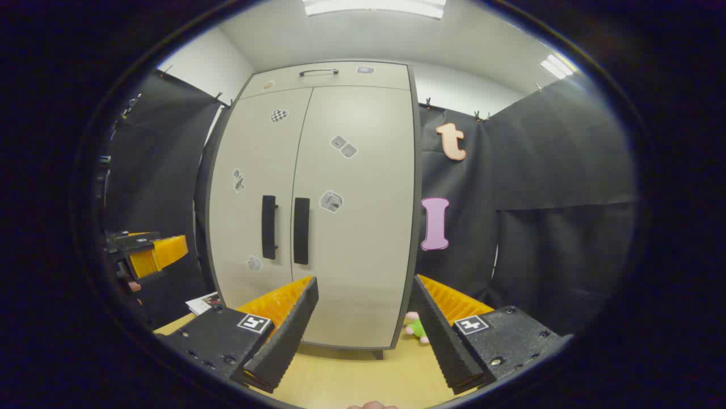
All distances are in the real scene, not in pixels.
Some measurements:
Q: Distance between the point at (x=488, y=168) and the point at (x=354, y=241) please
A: 103.5 centimeters
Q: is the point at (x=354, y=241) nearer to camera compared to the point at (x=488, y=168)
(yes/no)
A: yes
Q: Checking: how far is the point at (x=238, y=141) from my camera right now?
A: 35.2 centimeters
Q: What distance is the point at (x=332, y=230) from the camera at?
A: 36.6 centimeters
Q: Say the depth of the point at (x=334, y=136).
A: 36.6 centimeters
